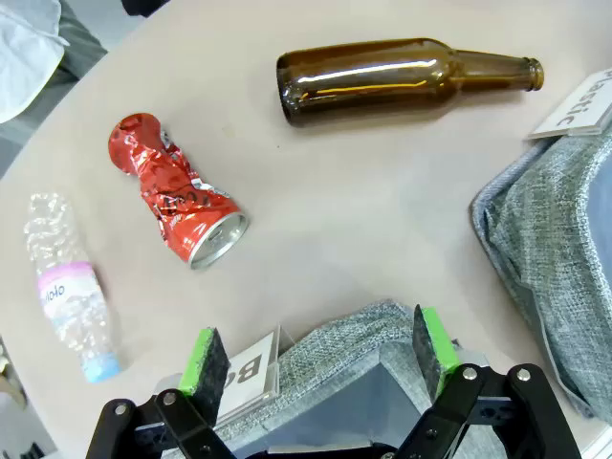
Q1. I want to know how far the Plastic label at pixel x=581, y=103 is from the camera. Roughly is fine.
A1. About 0.20 metres.

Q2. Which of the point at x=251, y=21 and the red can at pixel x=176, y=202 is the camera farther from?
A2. My answer is the point at x=251, y=21.

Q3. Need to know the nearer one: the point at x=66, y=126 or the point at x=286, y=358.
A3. That would be the point at x=286, y=358.

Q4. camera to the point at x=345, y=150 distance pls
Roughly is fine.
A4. It's about 0.25 metres away.

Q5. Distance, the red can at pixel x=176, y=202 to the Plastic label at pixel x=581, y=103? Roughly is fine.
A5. 0.31 metres

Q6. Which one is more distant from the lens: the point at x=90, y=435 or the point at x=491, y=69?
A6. The point at x=90, y=435 sits farther back.

